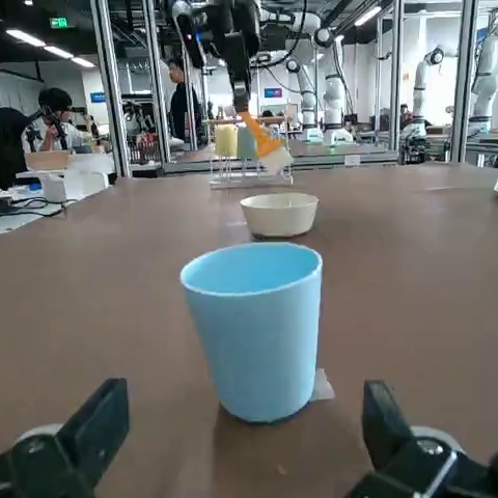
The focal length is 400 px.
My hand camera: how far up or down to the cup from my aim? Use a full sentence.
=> In gripper coordinates, the vertical delta from the gripper's pointing axis to the cup is 1.0 cm up.
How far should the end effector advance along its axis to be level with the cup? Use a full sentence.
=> The approach depth from the fingertips to the cup is about 4.3 cm.
